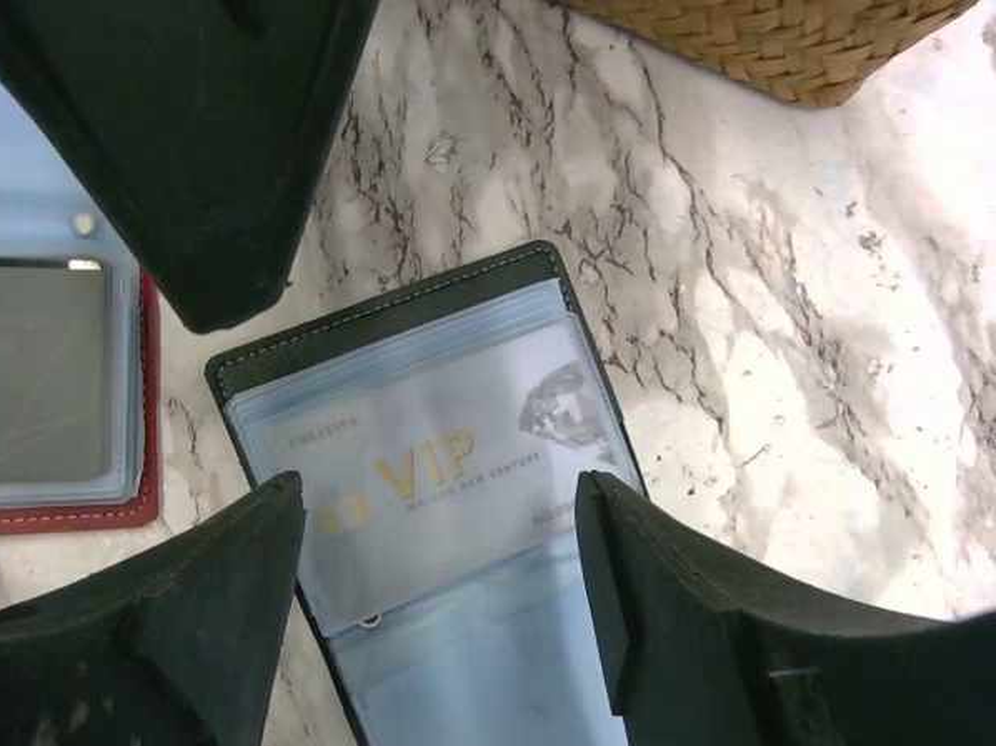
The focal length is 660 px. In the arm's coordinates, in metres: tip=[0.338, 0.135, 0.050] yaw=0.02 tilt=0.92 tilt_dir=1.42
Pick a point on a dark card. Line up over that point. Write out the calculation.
Dark card: at (20, 415)
Where the gripper would land: (425, 480)
Error right in the picture ≈ -0.098 m
Error up in the picture ≈ 0.018 m
Picture right, in the arm's axes = (cos(yaw), sin(yaw)) = (cos(0.02), sin(0.02)) = (1.000, 0.020)
Picture up, in the arm's axes = (-sin(yaw), cos(yaw)) = (-0.020, 1.000)
Move = error right × picture right + error up × picture up = -0.098 × (1.000, 0.020) + 0.018 × (-0.020, 1.000) = (-0.098, 0.016) m
Target = tip + move = (0.338, 0.135) + (-0.098, 0.016) = (0.240, 0.151) m
Length of the move = √((-0.098)² + 0.016²) = 0.099 m
Already lined up (within 0.02 m)? 0.099 ≥ 0.02, so no
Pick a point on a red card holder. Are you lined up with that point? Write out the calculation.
Red card holder: at (139, 512)
Where the gripper would land: (425, 480)
Error right in the picture ≈ -0.074 m
Error up in the picture ≈ -0.008 m
Picture right, in the arm's axes = (cos(yaw), sin(yaw)) = (cos(0.02), sin(0.02)) = (1.000, 0.020)
Picture up, in the arm's axes = (-sin(yaw), cos(yaw)) = (-0.020, 1.000)
Move = error right × picture right + error up × picture up = -0.074 × (1.000, 0.020) + (-0.008) × (-0.020, 1.000) = (-0.074, -0.009) m
Target = tip + move = (0.338, 0.135) + (-0.074, -0.009) = (0.264, 0.126) m
Length of the move = √((-0.074)² + (-0.009)²) = 0.075 m
Lined up (within 0.02 m)? 0.075 ≥ 0.02, so no
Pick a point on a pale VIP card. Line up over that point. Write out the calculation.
Pale VIP card: at (438, 473)
Where the gripper would land: (425, 480)
Error right in the picture ≈ 0.004 m
Error up in the picture ≈ 0.001 m
Picture right, in the arm's axes = (cos(yaw), sin(yaw)) = (cos(0.02), sin(0.02)) = (1.000, 0.020)
Picture up, in the arm's axes = (-sin(yaw), cos(yaw)) = (-0.020, 1.000)
Move = error right × picture right + error up × picture up = 0.004 × (1.000, 0.020) + 0.001 × (-0.020, 1.000) = (0.004, 0.001) m
Target = tip + move = (0.338, 0.135) + (0.004, 0.001) = (0.342, 0.136) m
Length of the move = √(0.004² + 0.001²) = 0.004 m
Already lined up (within 0.02 m)? 0.004 < 0.02, so yes
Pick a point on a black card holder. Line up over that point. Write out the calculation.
Black card holder: at (302, 348)
Where the gripper would land: (425, 480)
Error right in the picture ≈ -0.032 m
Error up in the picture ≈ 0.036 m
Picture right, in the arm's axes = (cos(yaw), sin(yaw)) = (cos(0.02), sin(0.02)) = (1.000, 0.020)
Picture up, in the arm's axes = (-sin(yaw), cos(yaw)) = (-0.020, 1.000)
Move = error right × picture right + error up × picture up = -0.032 × (1.000, 0.020) + 0.036 × (-0.020, 1.000) = (-0.033, 0.035) m
Target = tip + move = (0.338, 0.135) + (-0.033, 0.035) = (0.305, 0.170) m
Length of the move = √((-0.033)² + 0.035²) = 0.048 m
Already lined up (within 0.02 m)? 0.048 ≥ 0.02, so no
